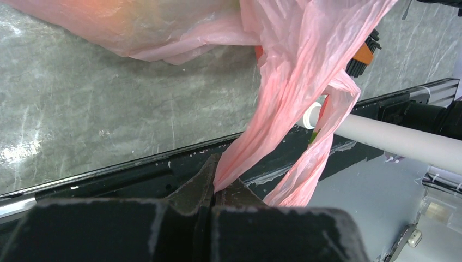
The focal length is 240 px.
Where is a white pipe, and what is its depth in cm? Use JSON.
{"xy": [433, 149], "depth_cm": 18.8}
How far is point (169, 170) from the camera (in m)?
0.253
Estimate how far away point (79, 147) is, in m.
0.204
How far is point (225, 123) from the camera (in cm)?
27.7
